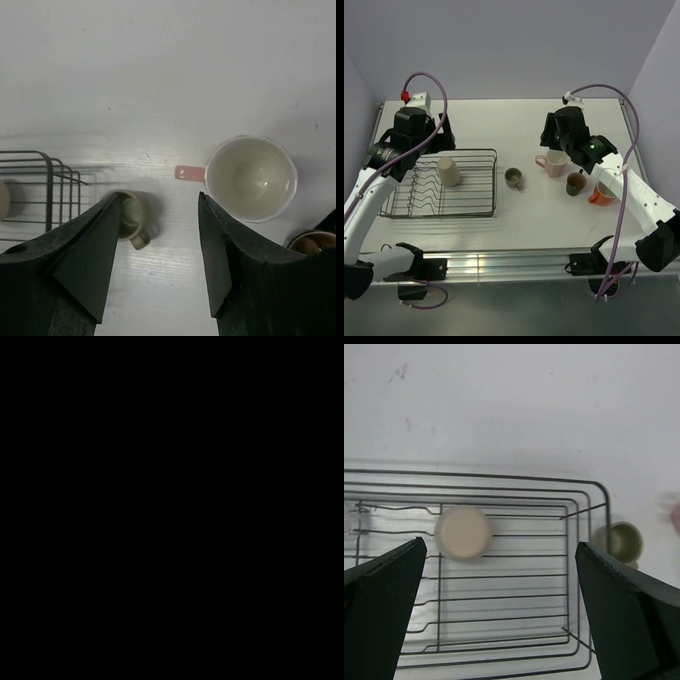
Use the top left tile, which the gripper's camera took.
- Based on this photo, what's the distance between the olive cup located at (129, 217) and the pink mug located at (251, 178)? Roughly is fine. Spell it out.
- One hundred seventy-seven millimetres
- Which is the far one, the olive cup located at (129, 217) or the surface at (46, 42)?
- The surface at (46, 42)
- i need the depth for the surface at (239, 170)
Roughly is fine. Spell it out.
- Three hundred fifty-one millimetres
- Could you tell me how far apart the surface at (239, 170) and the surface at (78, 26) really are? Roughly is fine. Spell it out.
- Three hundred fifty millimetres
